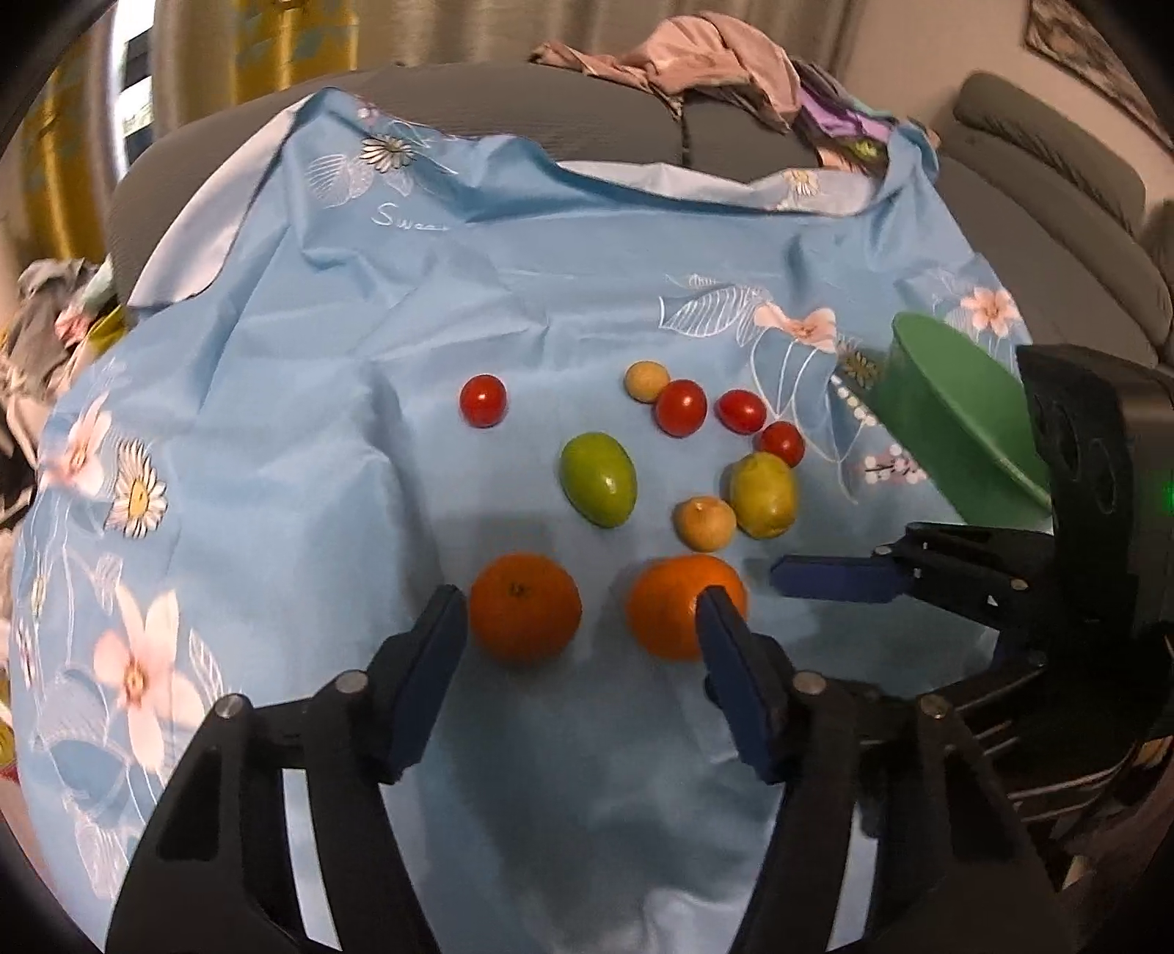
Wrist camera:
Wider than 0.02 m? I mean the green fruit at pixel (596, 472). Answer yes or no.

Yes

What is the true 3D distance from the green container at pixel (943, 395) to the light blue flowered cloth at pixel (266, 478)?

Approx. 0.359 m

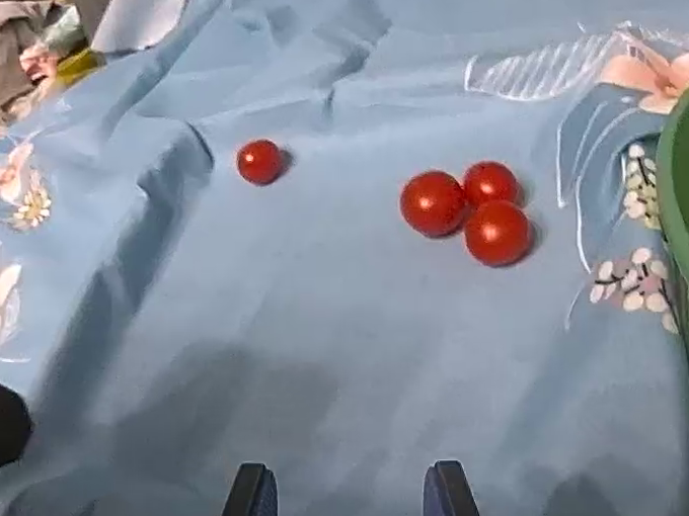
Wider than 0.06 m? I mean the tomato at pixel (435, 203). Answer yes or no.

No

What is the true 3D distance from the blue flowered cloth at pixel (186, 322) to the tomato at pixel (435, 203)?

Approx. 0.141 m

